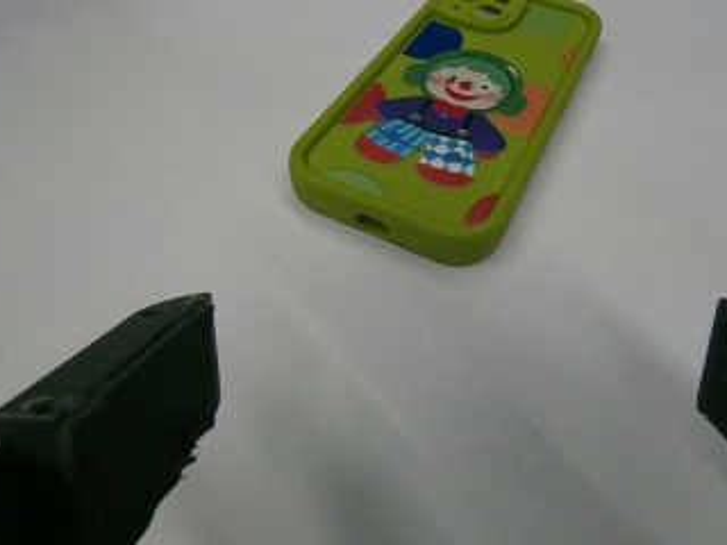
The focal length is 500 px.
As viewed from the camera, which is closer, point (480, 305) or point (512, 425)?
point (512, 425)

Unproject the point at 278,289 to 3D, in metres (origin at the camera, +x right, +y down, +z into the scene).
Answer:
(-0.025, 0.005, 0.152)

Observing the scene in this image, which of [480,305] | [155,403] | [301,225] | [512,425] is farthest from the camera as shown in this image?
[301,225]

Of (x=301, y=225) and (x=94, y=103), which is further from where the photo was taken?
(x=94, y=103)

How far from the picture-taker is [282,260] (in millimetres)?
158

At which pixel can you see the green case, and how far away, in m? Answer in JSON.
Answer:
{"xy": [450, 126], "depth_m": 0.173}

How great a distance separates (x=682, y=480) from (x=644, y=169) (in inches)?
4.28

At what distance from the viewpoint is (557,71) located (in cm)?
18.9

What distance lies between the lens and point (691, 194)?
6.39 inches

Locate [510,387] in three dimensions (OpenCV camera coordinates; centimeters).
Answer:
(3.9, 3.1, 12.9)

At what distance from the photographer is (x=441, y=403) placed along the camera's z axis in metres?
0.13

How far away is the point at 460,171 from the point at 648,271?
0.221 ft

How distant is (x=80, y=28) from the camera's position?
0.24 metres

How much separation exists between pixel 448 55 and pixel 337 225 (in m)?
0.09

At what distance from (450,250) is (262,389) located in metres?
0.07

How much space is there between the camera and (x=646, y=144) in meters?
0.18

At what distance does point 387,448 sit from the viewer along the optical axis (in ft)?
0.40

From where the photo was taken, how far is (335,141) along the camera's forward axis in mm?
171
